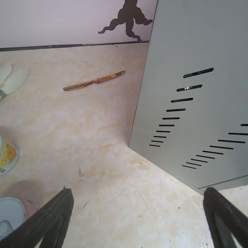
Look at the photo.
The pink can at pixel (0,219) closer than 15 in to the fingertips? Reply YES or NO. YES
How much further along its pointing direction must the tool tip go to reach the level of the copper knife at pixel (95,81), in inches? Approx. 15.9 in.
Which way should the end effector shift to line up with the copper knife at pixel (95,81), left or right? The answer is left.
